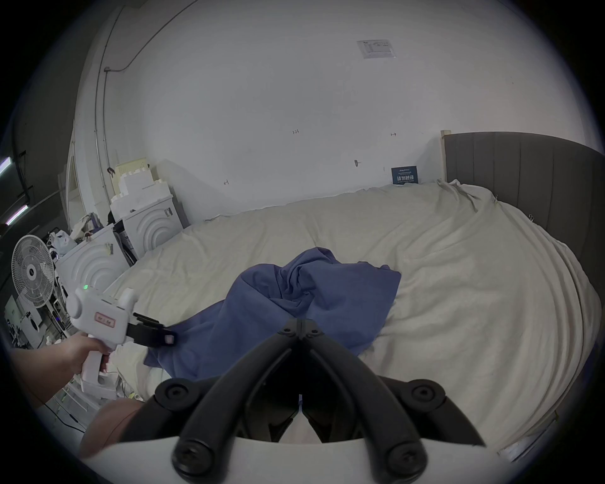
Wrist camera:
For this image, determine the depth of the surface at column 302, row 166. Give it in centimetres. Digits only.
111.9
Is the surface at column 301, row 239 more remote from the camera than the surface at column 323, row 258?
Yes.
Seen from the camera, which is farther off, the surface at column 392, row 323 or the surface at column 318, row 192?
surface at column 318, row 192
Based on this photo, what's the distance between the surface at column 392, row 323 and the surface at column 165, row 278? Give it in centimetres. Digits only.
74.2
